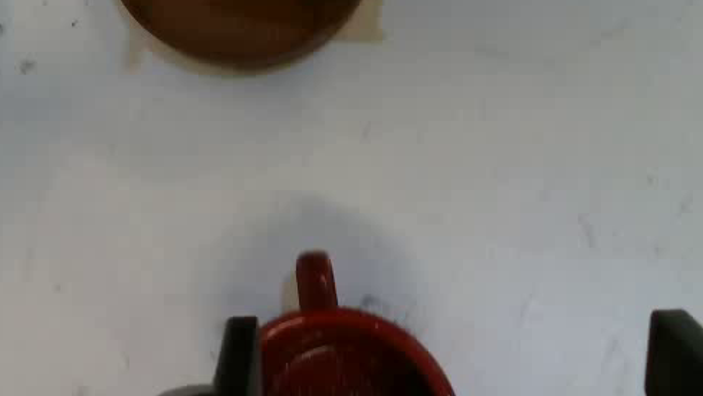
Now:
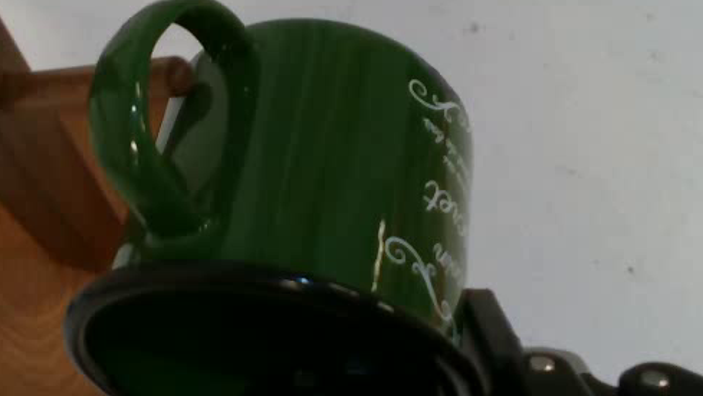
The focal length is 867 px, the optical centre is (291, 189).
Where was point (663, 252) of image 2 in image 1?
out of view
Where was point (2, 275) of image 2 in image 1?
out of view
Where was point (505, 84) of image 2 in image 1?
out of view
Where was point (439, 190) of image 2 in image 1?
out of view
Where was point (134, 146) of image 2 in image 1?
out of view
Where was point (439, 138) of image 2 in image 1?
out of view
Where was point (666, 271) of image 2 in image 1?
out of view
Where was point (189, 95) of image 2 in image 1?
out of view
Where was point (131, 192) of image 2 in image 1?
out of view
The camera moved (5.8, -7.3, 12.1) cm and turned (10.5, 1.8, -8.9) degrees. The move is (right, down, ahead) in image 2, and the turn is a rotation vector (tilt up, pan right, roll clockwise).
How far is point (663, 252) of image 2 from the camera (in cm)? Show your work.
In image 1: out of view, so can't triangulate
Depth by eye ≈ 35.3 cm
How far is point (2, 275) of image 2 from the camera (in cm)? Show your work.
In image 1: out of view, so can't triangulate
Depth by eye ≈ 34.7 cm
